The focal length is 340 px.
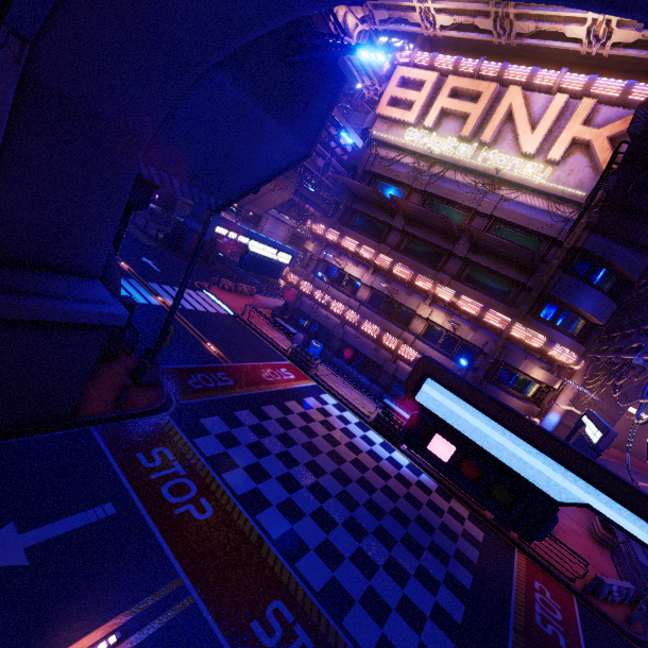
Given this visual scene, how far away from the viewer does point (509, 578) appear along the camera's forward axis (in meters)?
14.0

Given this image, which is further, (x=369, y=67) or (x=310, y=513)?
(x=369, y=67)

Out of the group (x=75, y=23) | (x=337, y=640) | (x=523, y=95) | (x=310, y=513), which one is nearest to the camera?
(x=75, y=23)

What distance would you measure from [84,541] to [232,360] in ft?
40.8

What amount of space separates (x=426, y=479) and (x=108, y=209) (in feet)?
60.3

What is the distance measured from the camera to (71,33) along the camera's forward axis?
6.27 meters

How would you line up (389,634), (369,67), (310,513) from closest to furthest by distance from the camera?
(389,634) < (310,513) < (369,67)

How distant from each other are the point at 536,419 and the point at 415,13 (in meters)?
27.5

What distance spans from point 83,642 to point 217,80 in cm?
1253

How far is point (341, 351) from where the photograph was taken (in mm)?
27698

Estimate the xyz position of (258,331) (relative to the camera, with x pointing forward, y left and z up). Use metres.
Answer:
(26.06, 5.02, -0.62)

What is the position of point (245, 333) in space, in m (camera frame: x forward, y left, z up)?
(25.07, 5.77, -0.67)

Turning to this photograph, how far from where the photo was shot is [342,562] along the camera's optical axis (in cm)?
1063

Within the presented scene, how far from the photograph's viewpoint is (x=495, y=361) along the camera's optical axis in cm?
2160

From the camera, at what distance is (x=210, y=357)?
18.9 meters

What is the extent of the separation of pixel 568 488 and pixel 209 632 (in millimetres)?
7782

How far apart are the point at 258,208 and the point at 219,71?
33.2 meters

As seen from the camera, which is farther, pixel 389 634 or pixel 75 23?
pixel 389 634

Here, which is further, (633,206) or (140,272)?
(140,272)

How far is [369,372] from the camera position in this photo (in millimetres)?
26325

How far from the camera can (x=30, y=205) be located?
293 inches

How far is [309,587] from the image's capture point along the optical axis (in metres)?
9.32

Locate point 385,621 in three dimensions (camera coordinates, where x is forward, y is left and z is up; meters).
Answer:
(9.49, -1.72, -8.41)
